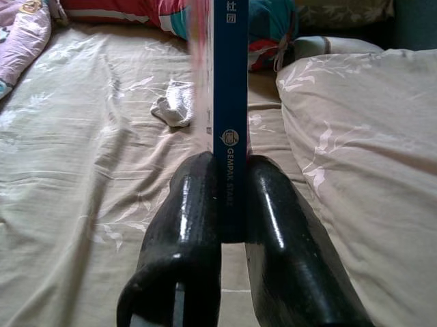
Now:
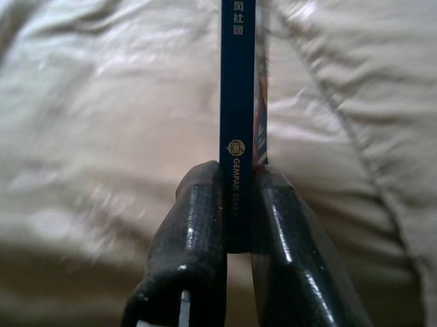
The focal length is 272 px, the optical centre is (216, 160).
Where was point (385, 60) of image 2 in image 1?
[383, 274]
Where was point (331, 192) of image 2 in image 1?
out of view
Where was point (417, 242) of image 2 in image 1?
out of view
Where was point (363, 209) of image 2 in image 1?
out of view
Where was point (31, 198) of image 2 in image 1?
out of view
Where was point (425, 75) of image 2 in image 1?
[412, 302]
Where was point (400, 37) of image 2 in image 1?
[393, 257]
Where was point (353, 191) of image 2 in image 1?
out of view
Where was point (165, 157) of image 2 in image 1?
out of view
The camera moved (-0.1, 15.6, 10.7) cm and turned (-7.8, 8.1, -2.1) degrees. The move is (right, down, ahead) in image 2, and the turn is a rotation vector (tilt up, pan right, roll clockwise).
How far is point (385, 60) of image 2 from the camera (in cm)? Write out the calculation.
Same point in image 1: (383, 274)
Lens distortion: small
With the camera's turn undone = (383, 274) rotated by (7.8, -8.1, 2.1) degrees = (325, 231)
Disparity in y = 231 - 60 = 171 px
Pixels from centre = 231 - 160 = 71 px
Depth = (focal length * move down - pixels from centre * move ahead) / disparity = (272 * 15.6 - 71 * 10.7) / 171 = (4243.2 - 759.7) / 171 = 3483.5 / 171 = 20.4 cm
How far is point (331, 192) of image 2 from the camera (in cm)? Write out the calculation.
Same point in image 1: out of view, so can't triangulate
Depth ≈ 19.8 cm
